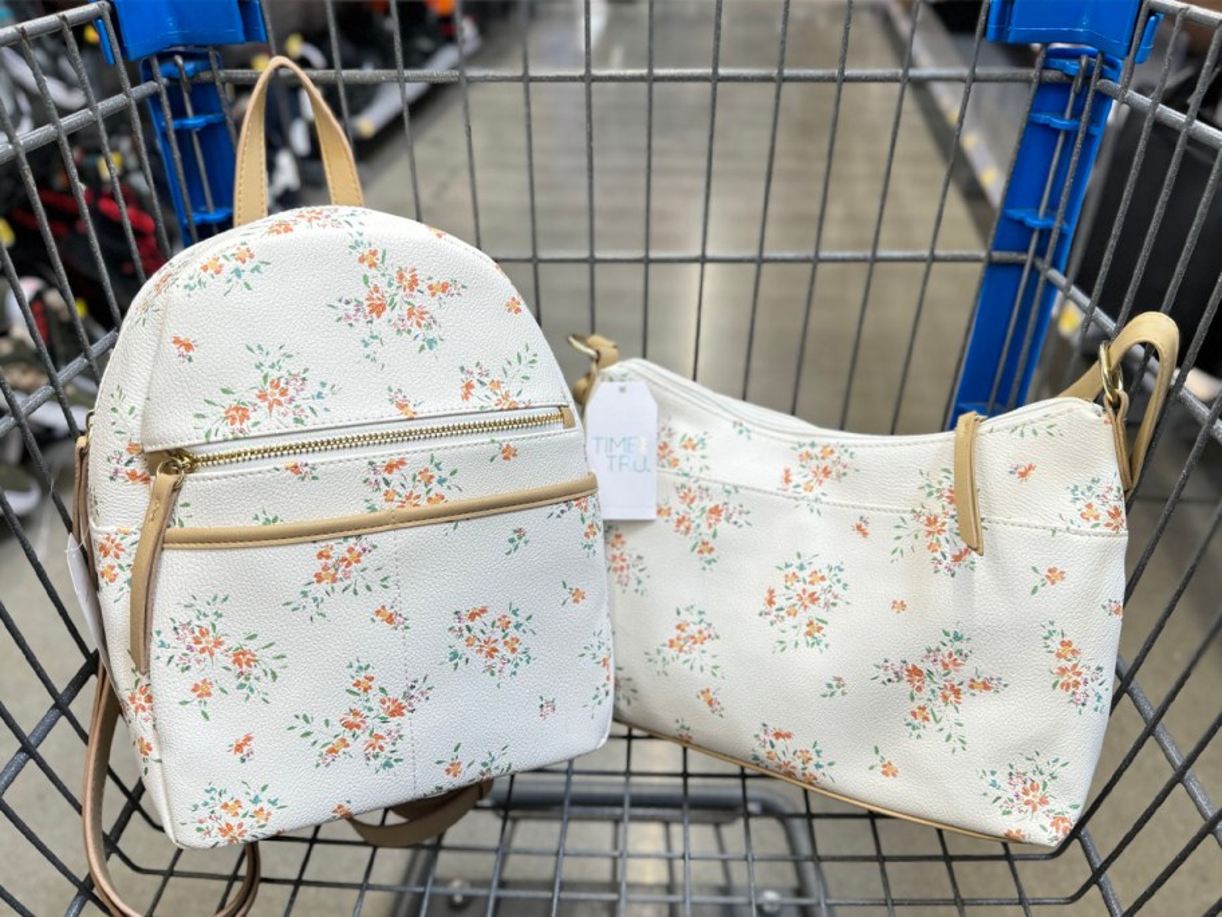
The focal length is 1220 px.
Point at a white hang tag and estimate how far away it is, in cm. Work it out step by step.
Pixel: (623, 449)
Edges: (618, 382), (630, 518)
Span in pixels = √((630 - 618)² + (518 - 382)²) = 137 px
Actual span ≈ 7.5 cm
Depth = focal length × actual span / span in pixels = 1220 × 7.5 / 137 = 66.8 cm
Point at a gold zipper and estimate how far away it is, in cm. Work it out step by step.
Pixel: (355, 441)
Edges: (166, 465), (572, 417)
Span in pixels = √((572 - 166)² + (465 - 417)²) = 409 px
Actual span ≈ 18.7 cm
Depth = focal length × actual span / span in pixels = 1220 × 18.7 / 409 = 55.8 cm
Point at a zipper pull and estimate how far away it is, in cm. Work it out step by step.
Pixel: (152, 554)
Edges: (136, 666), (173, 455)
Span in pixels = √((173 - 136)² + (666 - 455)²) = 214 px
Actual span ≈ 9.5 cm
Depth = focal length × actual span / span in pixels = 1220 × 9.5 / 214 = 54.2 cm
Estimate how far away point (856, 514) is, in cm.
63.4
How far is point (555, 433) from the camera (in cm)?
60.6
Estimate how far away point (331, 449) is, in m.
0.556
